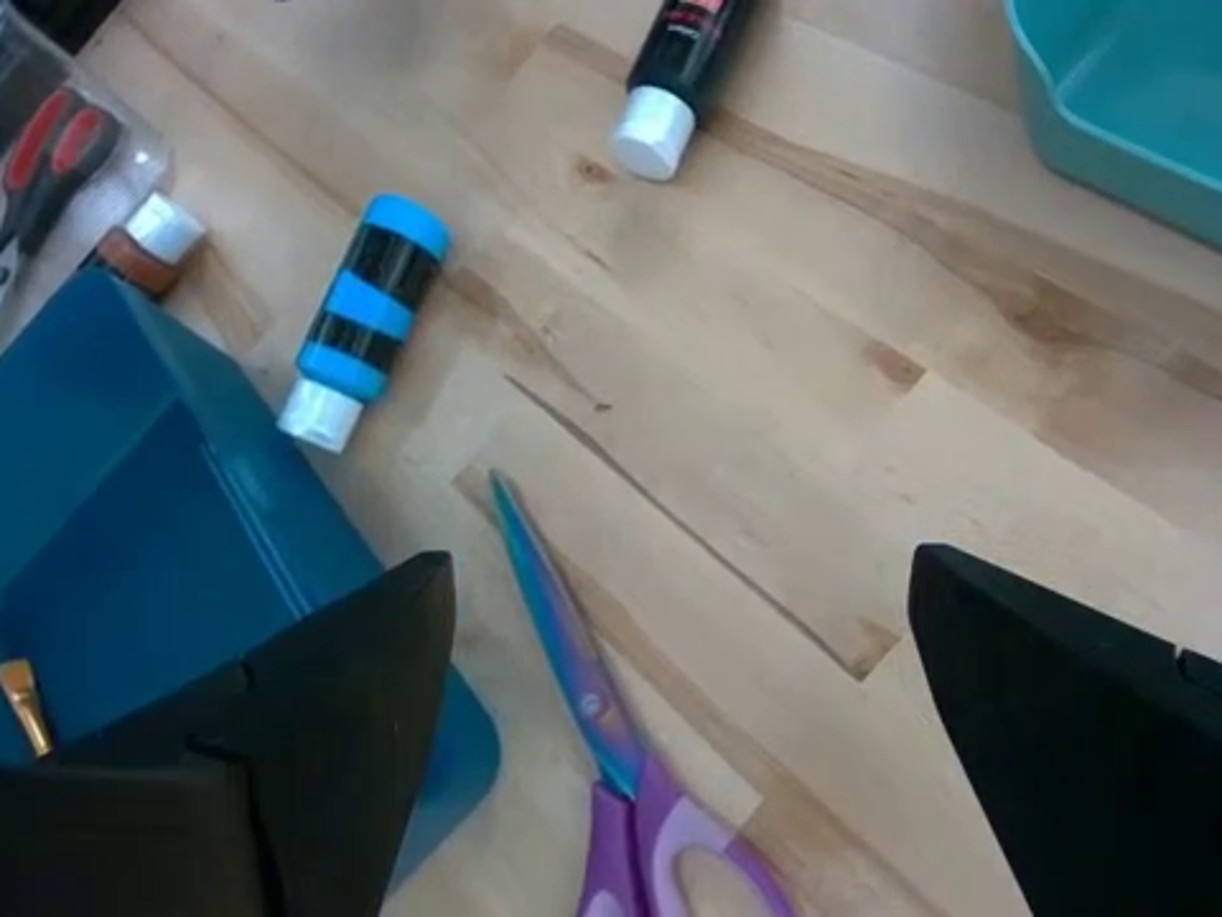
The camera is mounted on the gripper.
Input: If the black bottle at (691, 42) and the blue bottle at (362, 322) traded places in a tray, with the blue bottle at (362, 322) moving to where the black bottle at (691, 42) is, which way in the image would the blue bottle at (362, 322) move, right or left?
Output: Right
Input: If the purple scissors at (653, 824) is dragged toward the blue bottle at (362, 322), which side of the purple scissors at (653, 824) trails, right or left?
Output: Right
